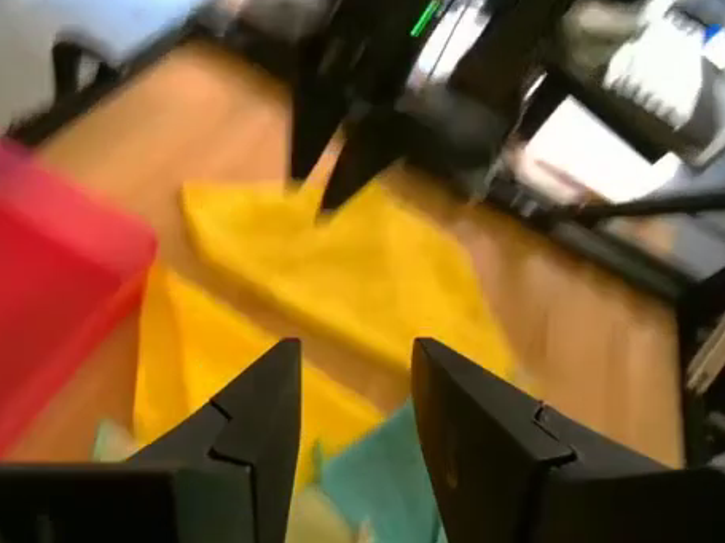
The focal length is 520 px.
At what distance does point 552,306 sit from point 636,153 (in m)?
0.404

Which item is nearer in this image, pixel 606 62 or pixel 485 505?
pixel 485 505

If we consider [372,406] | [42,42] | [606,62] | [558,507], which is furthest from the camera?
[42,42]

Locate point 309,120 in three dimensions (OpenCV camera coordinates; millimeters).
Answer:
(-36, -101, 345)

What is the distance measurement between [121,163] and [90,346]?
20.7 cm

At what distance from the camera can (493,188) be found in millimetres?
665

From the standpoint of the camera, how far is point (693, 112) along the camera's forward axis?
882 mm

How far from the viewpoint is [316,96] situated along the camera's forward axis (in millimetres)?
337

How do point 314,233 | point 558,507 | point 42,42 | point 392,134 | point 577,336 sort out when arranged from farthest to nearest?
point 42,42, point 577,336, point 314,233, point 392,134, point 558,507

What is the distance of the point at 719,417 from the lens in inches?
30.04

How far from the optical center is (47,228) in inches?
16.47

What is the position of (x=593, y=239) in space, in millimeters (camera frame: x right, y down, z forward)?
(292, -41, 690)

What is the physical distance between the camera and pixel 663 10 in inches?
43.35

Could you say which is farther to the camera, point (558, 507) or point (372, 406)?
point (372, 406)

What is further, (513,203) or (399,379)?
(513,203)

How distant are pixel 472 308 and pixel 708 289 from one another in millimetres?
323

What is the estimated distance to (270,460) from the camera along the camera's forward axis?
2.68 inches

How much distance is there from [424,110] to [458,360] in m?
0.199

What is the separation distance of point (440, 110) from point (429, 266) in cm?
30.3

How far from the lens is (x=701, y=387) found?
24.49 inches

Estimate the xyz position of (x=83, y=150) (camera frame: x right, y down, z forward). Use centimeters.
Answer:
(-27.5, -12.0, 48.2)

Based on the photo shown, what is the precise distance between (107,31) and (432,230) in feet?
6.372

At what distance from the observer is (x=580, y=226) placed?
27.31 inches
